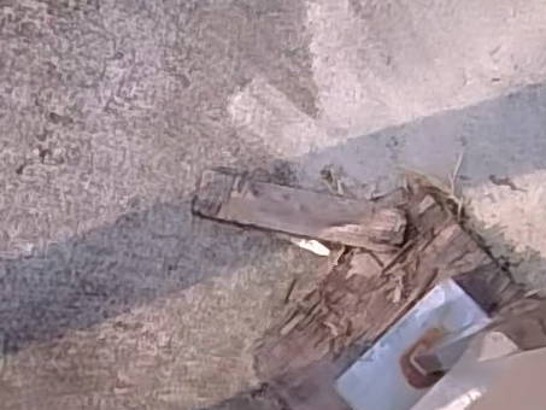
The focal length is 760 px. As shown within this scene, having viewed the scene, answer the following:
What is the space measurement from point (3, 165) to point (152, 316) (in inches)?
11.00

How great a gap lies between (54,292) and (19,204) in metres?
0.123

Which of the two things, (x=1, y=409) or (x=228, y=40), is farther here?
(x=228, y=40)

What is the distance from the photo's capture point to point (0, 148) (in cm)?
99.2

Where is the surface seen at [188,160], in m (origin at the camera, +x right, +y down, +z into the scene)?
(-0.107, -0.056, 0.967)

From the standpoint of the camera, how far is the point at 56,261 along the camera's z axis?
3.118ft

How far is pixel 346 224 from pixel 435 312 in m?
0.153

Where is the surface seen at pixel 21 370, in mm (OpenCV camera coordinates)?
(-299, 197, 917)

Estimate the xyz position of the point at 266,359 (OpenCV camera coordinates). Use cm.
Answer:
(-0.7, 18.1, 88.6)

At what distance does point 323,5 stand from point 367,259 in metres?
0.348

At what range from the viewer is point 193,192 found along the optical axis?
3.119ft

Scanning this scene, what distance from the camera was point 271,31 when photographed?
1003mm

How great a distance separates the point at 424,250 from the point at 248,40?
1.180 feet

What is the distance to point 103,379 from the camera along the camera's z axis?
909 millimetres

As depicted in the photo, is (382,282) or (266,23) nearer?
(382,282)

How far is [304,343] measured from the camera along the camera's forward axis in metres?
0.884

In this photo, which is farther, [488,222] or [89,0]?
[89,0]

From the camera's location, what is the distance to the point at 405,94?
967 mm

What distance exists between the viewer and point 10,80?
1014 millimetres

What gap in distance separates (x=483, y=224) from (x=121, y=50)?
20.53 inches

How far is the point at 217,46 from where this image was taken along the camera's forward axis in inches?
39.55
